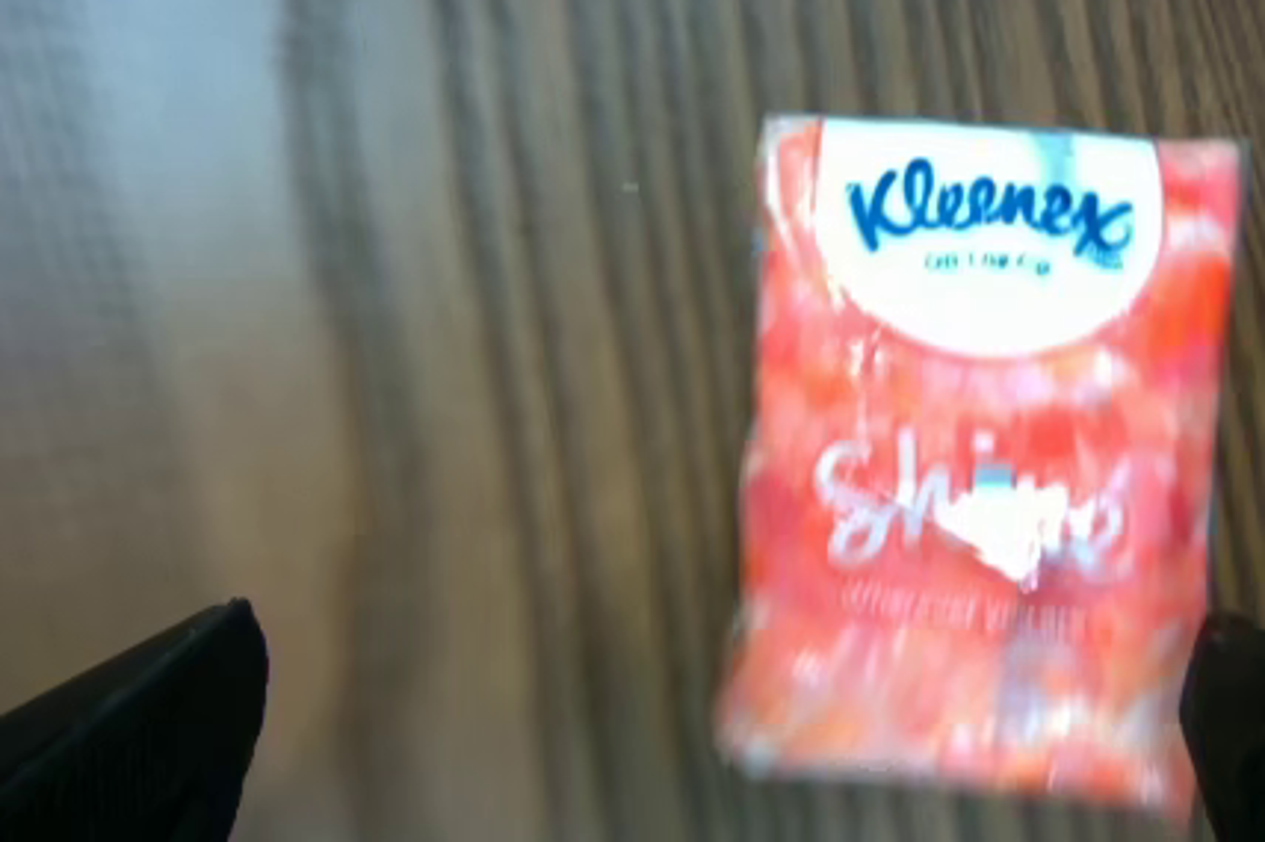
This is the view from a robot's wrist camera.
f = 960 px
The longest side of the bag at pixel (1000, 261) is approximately 7.2 centimeters.
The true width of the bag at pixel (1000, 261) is 5.0 centimeters.
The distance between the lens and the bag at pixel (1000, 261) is 10.4 centimeters.
